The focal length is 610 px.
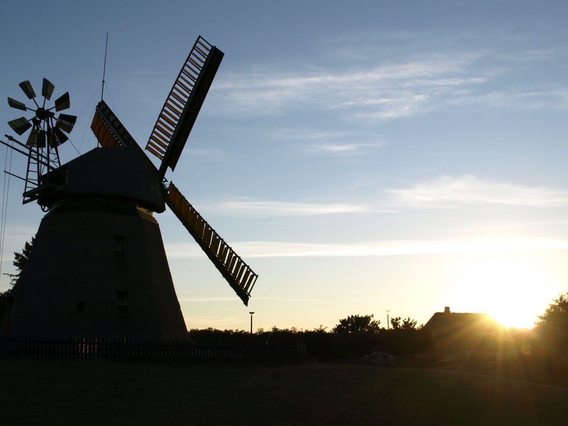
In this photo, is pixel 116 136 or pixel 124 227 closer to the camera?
pixel 124 227

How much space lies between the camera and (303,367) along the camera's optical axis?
2706 centimetres

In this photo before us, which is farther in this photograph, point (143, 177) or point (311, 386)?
point (143, 177)

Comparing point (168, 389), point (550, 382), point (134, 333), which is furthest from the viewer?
point (550, 382)

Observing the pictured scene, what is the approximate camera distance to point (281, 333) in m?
53.5

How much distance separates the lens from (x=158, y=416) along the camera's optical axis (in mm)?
14264

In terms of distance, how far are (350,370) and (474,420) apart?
939 centimetres

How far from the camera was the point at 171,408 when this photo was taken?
15.2m

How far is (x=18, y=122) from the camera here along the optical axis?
23866 mm

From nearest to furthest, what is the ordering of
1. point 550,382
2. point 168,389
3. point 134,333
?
point 168,389
point 134,333
point 550,382

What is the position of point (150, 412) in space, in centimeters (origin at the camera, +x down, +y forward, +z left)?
(474, 1453, 316)

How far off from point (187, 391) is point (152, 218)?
1068 cm

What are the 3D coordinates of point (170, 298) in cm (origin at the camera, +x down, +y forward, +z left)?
(364, 2617, 486)

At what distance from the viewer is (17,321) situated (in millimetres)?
23719

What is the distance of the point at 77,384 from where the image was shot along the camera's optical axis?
1697cm

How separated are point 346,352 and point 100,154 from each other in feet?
101

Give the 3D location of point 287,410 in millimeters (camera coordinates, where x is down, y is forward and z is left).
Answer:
(5299, 16518, -96)

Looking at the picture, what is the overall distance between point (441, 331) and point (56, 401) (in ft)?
192

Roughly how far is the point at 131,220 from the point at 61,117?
502 centimetres

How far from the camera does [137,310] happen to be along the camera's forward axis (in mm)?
24296

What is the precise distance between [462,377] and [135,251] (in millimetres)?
15302

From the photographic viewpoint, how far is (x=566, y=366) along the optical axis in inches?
1321

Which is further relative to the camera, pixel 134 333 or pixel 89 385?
pixel 134 333
